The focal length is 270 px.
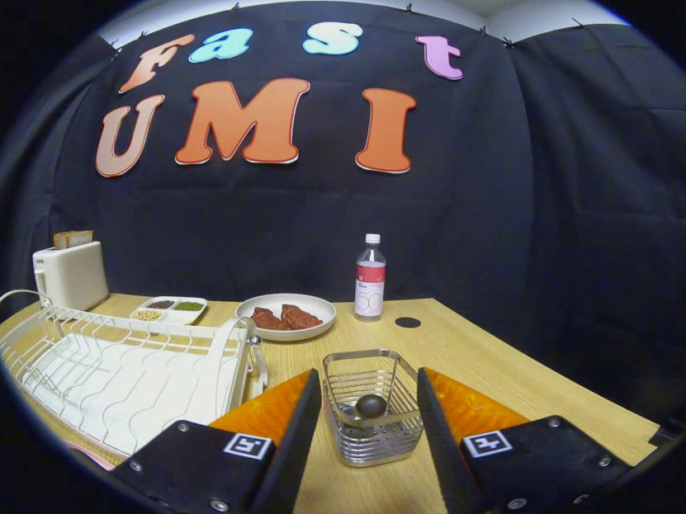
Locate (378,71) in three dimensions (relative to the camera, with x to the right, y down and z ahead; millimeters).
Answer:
(91, -645, 625)

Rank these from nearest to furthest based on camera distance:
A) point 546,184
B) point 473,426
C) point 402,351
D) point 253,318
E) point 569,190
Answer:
point 473,426, point 402,351, point 253,318, point 569,190, point 546,184

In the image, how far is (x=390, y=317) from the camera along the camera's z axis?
53.6 centimetres

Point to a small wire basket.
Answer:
(377, 440)

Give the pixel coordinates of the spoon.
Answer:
[372,406]

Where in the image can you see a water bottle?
[370,277]

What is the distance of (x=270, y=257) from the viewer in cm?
67.5

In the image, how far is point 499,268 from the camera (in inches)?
28.87

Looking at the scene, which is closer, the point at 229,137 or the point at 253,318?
the point at 253,318

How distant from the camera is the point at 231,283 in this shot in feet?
2.198

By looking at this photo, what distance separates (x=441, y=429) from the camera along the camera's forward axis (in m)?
0.079

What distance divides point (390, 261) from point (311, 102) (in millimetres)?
552

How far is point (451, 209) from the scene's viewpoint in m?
0.714

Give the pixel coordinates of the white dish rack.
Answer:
(120, 368)

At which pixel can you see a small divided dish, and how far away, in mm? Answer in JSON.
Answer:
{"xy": [169, 308], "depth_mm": 469}

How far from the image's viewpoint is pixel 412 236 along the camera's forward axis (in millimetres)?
715

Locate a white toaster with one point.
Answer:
(70, 275)

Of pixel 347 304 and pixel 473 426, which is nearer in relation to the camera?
pixel 473 426

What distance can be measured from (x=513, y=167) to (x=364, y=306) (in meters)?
0.669

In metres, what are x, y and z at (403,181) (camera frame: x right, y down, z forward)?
(0.159, -0.236, 0.689)

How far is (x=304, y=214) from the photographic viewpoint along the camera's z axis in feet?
2.198

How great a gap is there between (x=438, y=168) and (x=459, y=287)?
401 mm

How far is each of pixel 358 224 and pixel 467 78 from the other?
27.57 inches
